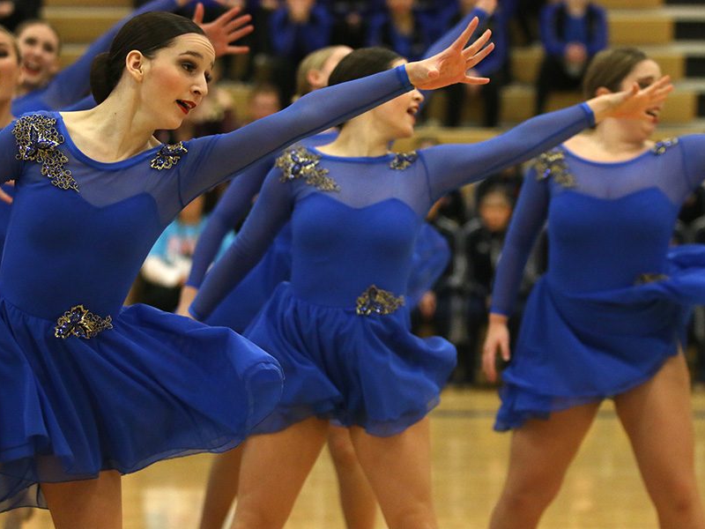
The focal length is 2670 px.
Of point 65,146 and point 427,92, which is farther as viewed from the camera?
point 427,92

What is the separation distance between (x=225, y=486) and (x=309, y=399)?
6.28 feet

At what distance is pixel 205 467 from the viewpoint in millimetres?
14178

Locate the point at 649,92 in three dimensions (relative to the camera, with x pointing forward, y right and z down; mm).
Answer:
(7776, 867, -502)

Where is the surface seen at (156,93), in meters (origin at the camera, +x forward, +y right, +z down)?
(6.45, -0.47, -0.41)

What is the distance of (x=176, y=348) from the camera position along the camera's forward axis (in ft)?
21.7

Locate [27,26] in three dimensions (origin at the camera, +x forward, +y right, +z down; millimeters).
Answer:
(11246, -1370, -1006)

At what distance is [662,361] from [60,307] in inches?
113

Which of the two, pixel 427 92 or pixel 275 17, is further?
pixel 275 17

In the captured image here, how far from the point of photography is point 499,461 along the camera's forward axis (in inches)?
556

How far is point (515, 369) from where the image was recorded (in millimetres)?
9111

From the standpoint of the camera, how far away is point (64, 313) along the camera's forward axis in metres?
6.37

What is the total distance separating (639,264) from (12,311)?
9.94 feet

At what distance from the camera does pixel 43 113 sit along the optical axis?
644 centimetres

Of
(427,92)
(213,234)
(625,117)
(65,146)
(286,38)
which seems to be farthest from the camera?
(286,38)

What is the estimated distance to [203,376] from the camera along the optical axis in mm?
6589

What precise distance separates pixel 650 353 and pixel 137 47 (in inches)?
110

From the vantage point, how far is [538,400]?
8728 mm

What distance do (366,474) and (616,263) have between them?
1.49 metres

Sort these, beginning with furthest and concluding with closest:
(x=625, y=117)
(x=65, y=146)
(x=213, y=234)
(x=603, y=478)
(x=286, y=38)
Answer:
(x=286, y=38) > (x=603, y=478) > (x=213, y=234) > (x=625, y=117) > (x=65, y=146)

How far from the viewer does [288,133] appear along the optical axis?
21.0ft

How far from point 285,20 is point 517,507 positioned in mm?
14033

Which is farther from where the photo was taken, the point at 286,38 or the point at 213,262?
the point at 286,38
